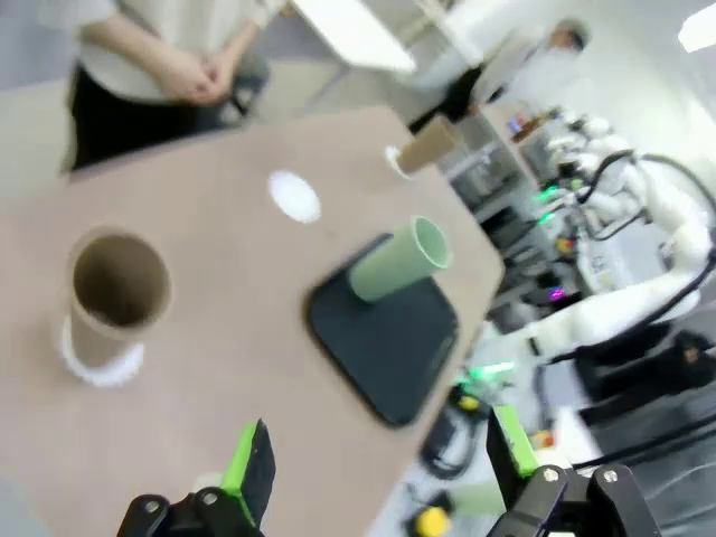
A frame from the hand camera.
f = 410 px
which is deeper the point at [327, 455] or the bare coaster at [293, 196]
The bare coaster at [293, 196] is more distant.
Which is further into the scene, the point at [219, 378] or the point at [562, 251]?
The point at [562, 251] is further.
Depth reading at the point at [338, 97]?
I'd estimate 2.852 metres.
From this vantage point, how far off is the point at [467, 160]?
Roughly 2.302 metres from the viewpoint.
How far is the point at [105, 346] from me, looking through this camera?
It's about 0.277 metres away.
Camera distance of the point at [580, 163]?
Looks like 1.002 metres.
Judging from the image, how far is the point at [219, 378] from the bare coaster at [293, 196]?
About 0.347 metres, straight-line.
